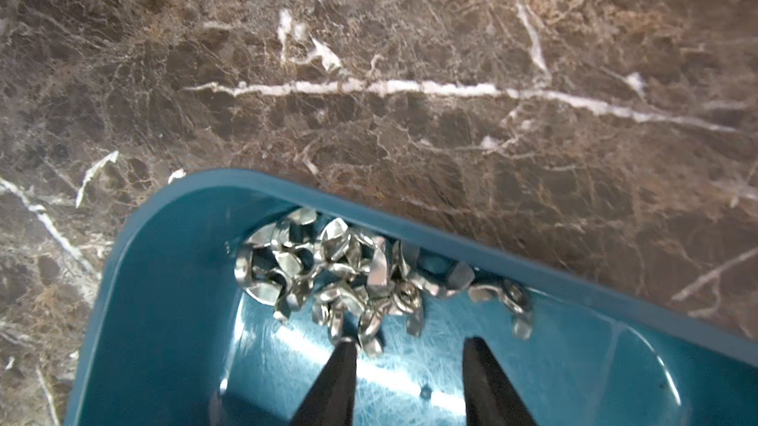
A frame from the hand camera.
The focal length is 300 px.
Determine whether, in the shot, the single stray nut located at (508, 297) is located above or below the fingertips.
above
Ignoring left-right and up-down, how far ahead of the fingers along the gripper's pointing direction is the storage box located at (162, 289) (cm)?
2.6
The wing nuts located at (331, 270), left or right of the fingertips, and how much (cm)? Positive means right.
-3.7
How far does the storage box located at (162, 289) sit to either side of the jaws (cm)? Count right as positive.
-9.5
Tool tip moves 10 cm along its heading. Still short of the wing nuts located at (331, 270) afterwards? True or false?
false
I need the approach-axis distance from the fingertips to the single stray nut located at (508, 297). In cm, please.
4.3
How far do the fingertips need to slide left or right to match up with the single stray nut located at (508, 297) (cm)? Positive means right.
4.8
